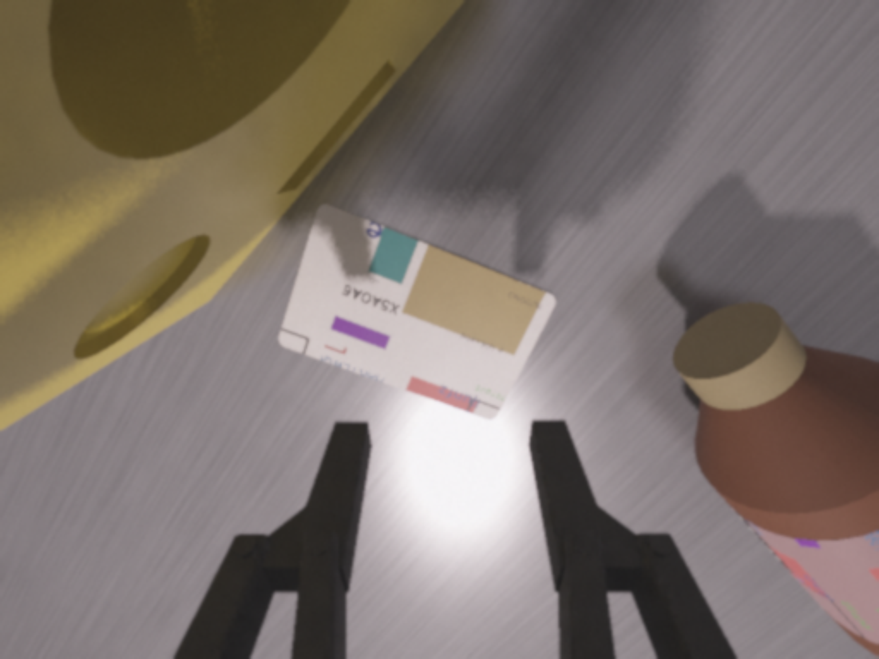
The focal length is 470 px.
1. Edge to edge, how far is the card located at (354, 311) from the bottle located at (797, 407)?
40mm
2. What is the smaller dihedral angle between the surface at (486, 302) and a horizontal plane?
0°
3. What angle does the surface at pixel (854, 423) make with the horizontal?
39°
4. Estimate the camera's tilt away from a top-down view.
21°
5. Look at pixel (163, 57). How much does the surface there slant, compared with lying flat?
46°
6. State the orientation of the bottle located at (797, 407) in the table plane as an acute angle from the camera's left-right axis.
46°
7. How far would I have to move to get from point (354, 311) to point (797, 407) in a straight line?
134mm
